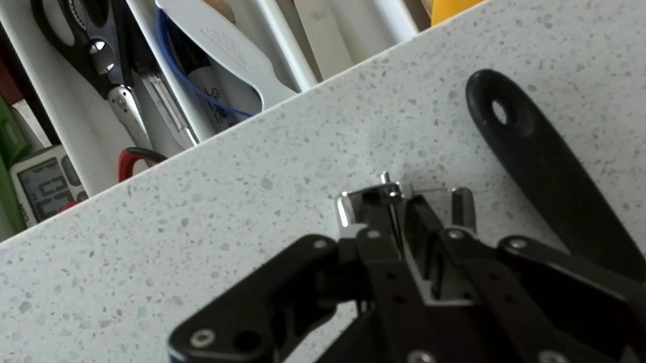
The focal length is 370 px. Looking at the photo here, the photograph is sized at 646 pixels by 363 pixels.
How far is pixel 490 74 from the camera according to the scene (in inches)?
6.33

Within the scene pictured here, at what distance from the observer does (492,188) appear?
17.9 centimetres

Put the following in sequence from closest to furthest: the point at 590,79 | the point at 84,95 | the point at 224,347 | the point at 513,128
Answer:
the point at 224,347
the point at 513,128
the point at 590,79
the point at 84,95

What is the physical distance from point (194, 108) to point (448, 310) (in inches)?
10.11

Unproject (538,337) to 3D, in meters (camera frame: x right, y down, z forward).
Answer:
(0.042, 0.031, 0.074)

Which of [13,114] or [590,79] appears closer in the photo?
[590,79]

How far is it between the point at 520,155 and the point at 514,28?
0.068 metres

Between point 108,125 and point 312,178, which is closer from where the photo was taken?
point 312,178

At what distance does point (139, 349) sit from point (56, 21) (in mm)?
297

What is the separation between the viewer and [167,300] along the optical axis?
168mm

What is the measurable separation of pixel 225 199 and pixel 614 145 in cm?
19.1

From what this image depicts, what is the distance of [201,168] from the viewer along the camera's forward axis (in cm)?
17.2

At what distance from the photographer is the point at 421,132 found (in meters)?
0.178

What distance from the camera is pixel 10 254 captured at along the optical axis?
0.544 feet

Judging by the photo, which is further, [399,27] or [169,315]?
[399,27]

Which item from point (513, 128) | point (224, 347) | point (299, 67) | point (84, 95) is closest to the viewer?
point (224, 347)

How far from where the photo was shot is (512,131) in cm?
16.2

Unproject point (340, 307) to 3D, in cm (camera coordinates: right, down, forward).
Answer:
(0.7, 5.8, 17.2)

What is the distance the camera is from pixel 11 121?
31.2cm

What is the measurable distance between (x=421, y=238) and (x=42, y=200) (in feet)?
1.014

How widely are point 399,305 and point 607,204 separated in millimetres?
135

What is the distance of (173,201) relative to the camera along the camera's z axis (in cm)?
17.0

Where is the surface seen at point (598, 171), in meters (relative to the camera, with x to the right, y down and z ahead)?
(0.134, -0.005, 0.182)
